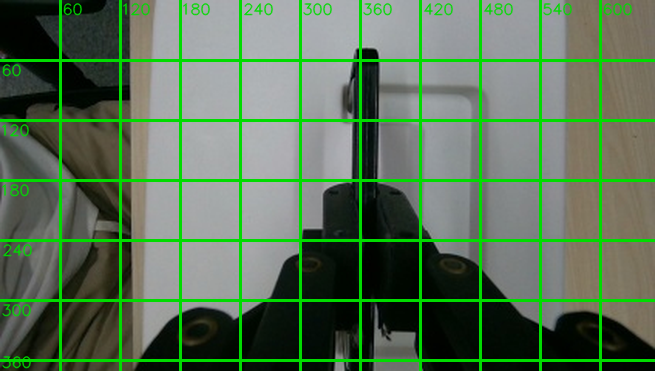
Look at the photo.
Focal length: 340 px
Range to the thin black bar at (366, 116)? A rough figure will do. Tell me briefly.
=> Maybe 0.09 m.
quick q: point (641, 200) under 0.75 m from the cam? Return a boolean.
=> True
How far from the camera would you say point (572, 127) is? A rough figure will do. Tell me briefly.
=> Somewhere near 0.35 m.
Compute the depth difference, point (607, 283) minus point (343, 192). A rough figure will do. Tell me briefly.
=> by 0.23 m
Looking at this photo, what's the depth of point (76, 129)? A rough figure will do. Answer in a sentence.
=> That's 0.41 m.
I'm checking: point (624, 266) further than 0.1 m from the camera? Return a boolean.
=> True
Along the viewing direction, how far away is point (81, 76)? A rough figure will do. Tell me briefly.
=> About 0.55 m.
